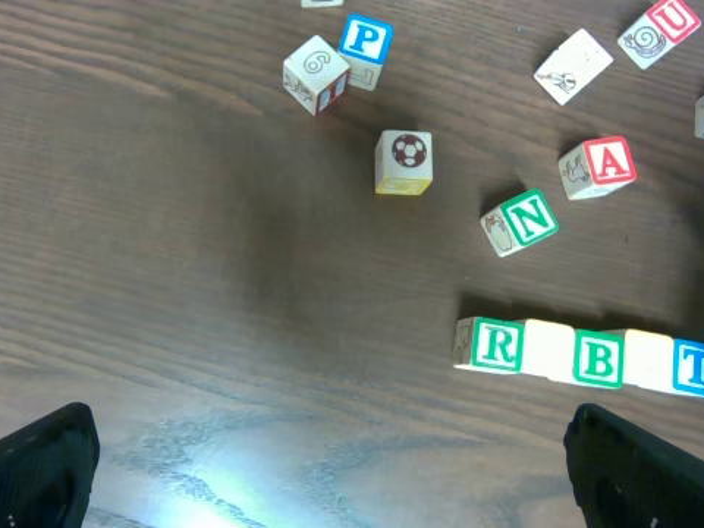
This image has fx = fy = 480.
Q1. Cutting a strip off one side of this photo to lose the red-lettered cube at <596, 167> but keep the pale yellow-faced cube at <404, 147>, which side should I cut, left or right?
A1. right

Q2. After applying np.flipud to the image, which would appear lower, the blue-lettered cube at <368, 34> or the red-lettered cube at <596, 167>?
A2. the blue-lettered cube

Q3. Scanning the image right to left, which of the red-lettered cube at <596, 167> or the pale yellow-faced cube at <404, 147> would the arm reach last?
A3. the pale yellow-faced cube

